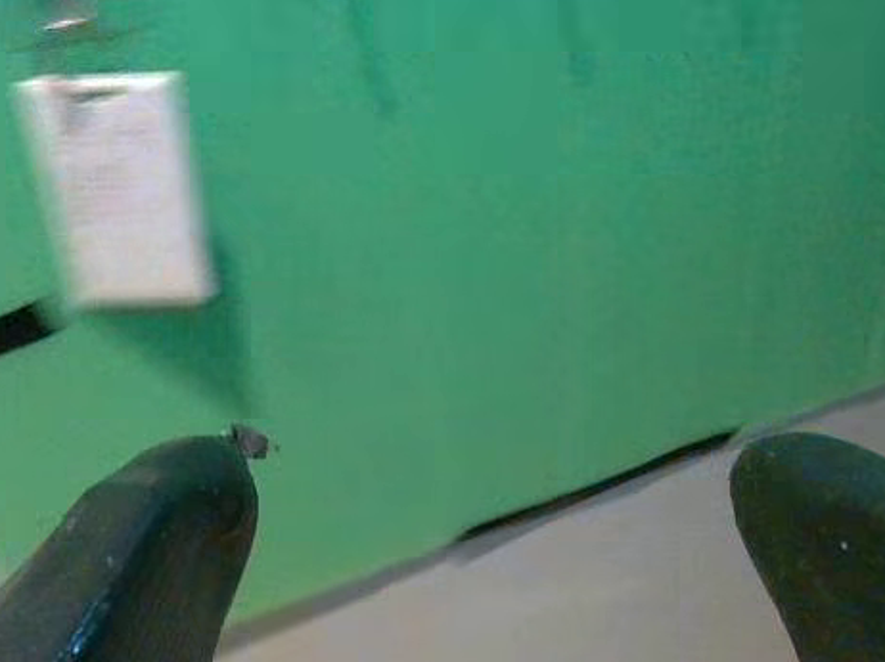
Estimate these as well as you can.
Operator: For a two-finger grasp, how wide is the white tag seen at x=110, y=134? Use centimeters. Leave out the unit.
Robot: 4.8
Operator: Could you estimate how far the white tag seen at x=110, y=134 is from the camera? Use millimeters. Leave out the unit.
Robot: 250
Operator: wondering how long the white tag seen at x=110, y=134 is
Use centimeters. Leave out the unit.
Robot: 7.6
